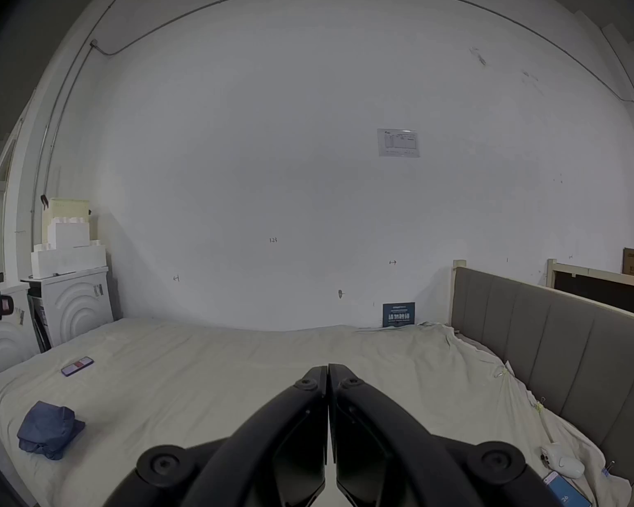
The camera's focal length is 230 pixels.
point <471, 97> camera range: 41 inches
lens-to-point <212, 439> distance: 16 inches
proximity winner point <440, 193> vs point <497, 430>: point <497, 430>
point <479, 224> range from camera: 43 inches
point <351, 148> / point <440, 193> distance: 21 inches
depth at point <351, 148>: 45 inches
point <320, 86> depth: 44 inches
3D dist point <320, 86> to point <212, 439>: 62 inches
